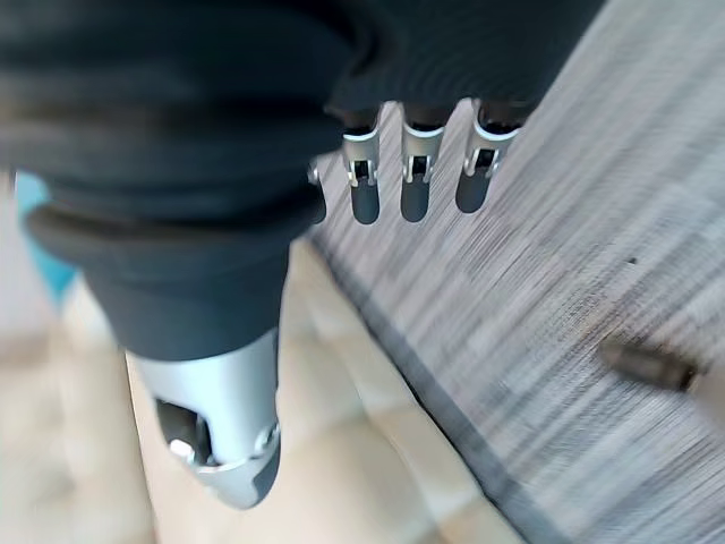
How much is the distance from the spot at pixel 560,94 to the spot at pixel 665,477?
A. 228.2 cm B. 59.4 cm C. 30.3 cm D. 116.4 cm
B
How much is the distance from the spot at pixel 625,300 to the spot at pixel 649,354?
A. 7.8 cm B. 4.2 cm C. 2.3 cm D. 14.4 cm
A
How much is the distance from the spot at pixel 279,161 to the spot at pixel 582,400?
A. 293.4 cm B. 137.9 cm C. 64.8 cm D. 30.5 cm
C
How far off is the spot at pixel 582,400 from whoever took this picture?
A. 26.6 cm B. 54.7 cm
B
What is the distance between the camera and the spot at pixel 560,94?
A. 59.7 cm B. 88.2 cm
A
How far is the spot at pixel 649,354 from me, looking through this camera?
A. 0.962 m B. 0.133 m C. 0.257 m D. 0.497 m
D
